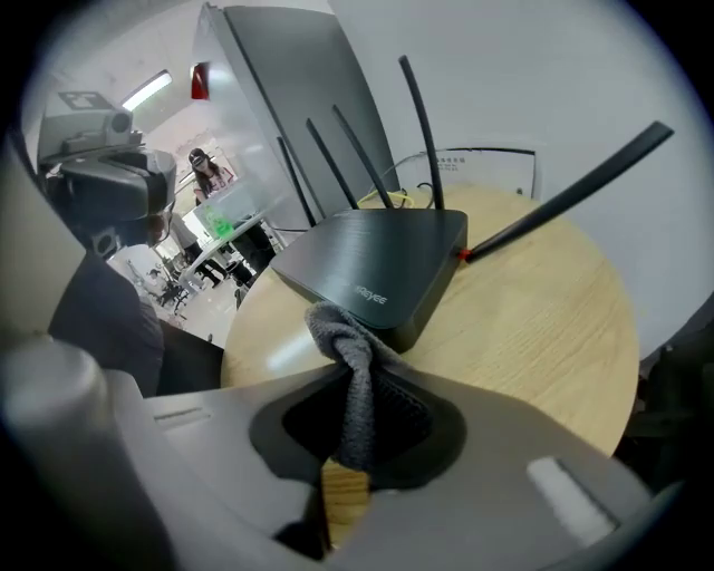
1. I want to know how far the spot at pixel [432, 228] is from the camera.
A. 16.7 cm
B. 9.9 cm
A
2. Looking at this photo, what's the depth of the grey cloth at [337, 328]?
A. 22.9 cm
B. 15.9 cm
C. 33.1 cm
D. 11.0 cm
D
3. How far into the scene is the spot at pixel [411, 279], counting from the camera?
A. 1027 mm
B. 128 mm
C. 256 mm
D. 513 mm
B
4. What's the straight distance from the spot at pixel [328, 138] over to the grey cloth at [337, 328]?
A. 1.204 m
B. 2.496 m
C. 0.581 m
C
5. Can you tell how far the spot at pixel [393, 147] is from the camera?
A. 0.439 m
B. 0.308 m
A
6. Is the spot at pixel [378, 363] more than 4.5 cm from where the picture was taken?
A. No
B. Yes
B
